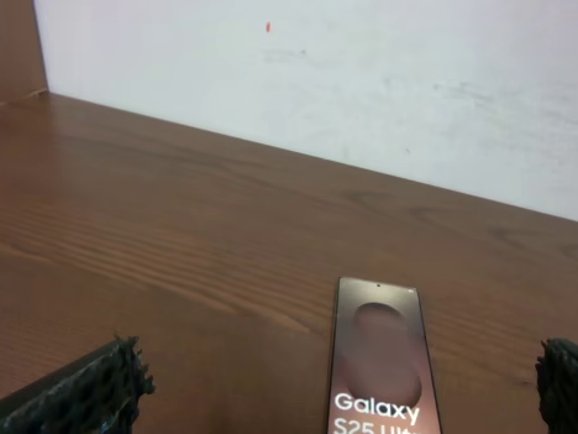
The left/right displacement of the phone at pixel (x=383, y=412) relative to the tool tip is 3.5 cm to the right.
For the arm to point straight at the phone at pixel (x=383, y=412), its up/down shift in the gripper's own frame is 15.3 cm down.
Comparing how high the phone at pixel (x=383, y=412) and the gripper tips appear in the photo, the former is lower.
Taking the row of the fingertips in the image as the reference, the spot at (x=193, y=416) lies below it.
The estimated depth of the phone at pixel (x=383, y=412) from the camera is 26.0 cm.
